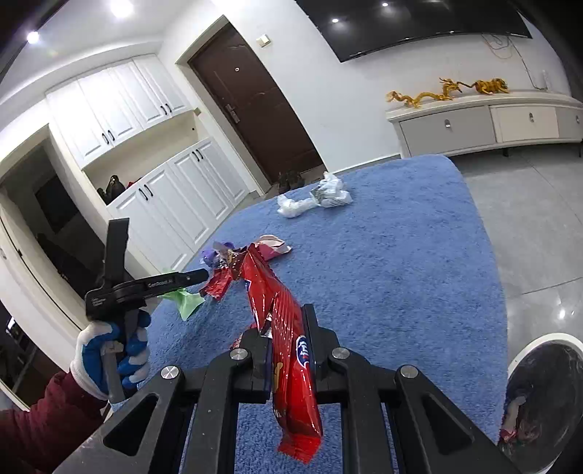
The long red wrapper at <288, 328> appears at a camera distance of 4.2 in.
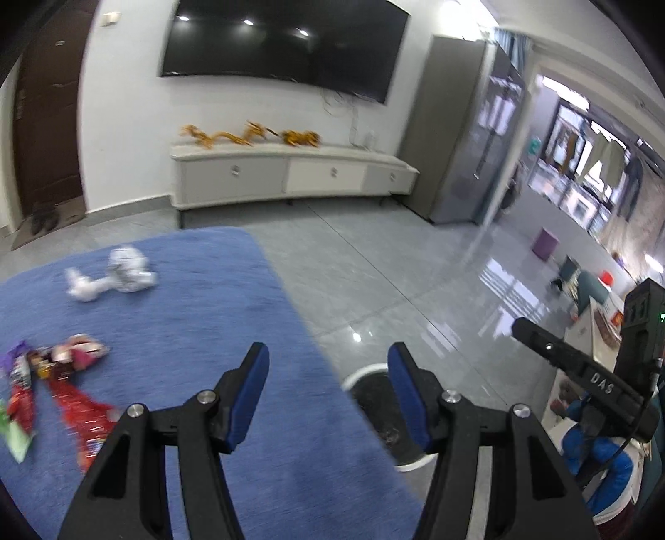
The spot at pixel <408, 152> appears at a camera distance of 78.3 in.
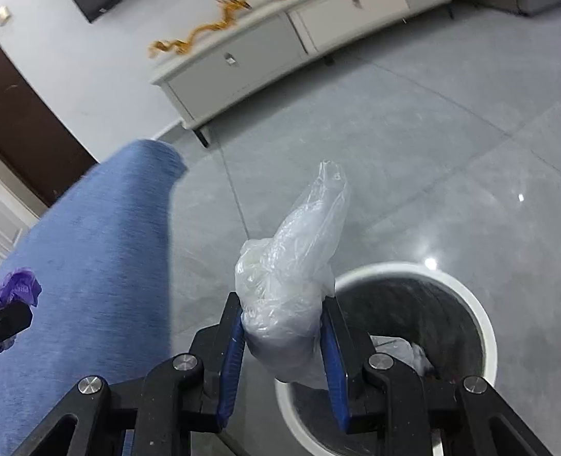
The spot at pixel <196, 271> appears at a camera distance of 36.7 in.
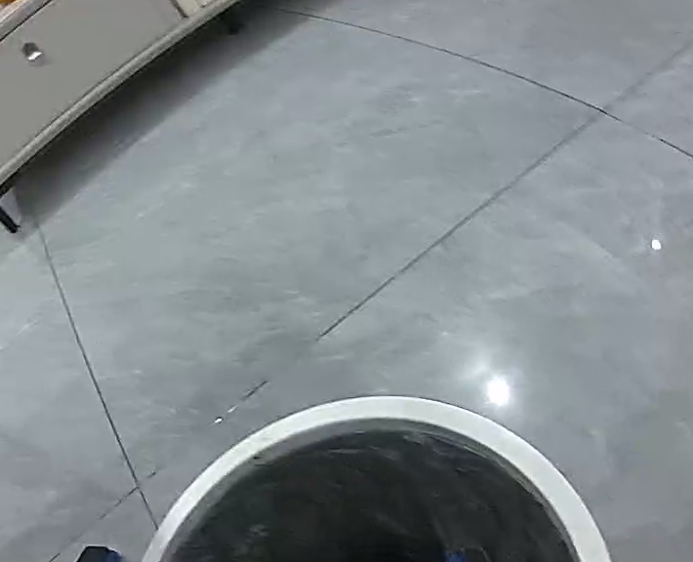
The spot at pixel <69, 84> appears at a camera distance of 46.4 in.
